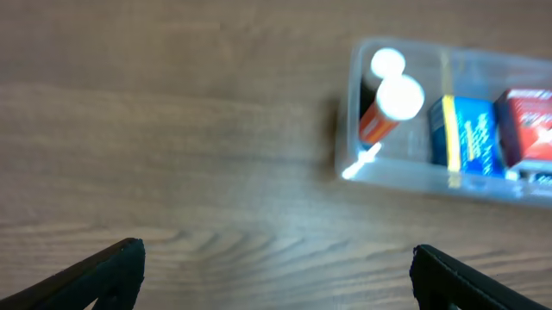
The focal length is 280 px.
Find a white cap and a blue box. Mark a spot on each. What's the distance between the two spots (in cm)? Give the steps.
White cap: at (399, 95), depth ~ 20.8 cm
Blue box: at (462, 120), depth ~ 32.3 cm
Difference across the image ~ 12.4 cm
Depth difference = 32.3 - 20.8 = 11.5 cm
Distance = sqrt(difference across the image**2 + depth difference**2) = sqrt(12.4**2 + 11.5**2) = 16.9 cm
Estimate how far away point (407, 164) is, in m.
0.246
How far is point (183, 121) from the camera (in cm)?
34.0
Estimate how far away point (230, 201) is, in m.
0.313
